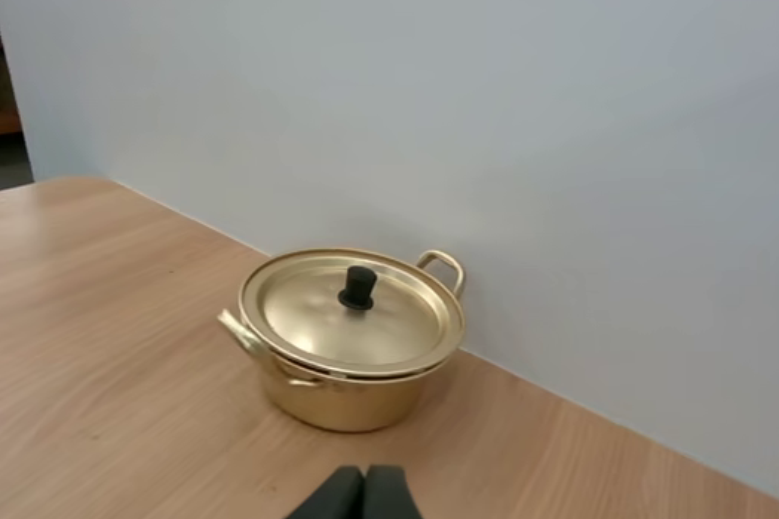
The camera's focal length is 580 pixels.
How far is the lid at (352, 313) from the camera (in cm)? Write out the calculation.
True span ~ 16.3 cm
Opposite edges: (242, 313), (462, 313)
Apparent span = 462 - 242 = 220 px
Depth = focal length * true span / apparent span = 580 * 16.3 / 220 = 43.0 cm
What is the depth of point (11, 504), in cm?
32.3
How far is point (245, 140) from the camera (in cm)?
56.0
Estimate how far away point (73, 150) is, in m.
0.684
